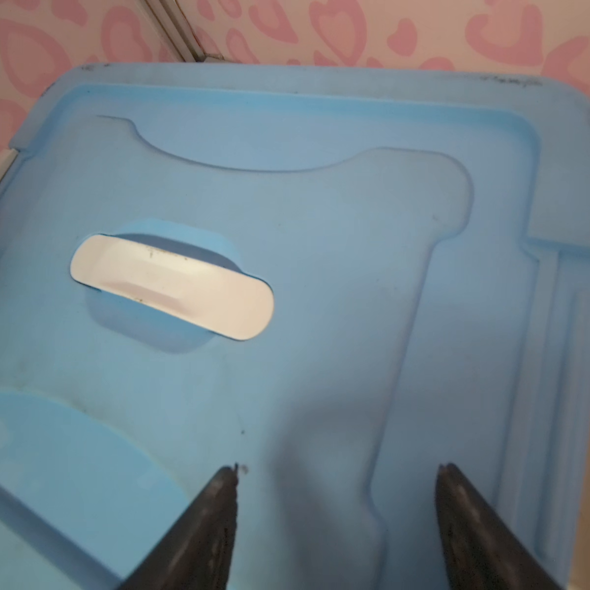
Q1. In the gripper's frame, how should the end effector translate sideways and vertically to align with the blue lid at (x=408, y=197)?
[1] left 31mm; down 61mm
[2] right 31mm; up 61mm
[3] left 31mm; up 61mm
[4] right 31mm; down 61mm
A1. 2

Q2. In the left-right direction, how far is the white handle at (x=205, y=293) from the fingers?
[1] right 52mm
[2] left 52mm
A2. 2

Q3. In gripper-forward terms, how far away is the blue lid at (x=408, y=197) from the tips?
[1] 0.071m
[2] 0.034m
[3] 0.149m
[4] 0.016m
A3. 1

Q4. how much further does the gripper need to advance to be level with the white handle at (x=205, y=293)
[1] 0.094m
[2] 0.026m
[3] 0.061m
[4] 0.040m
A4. 3

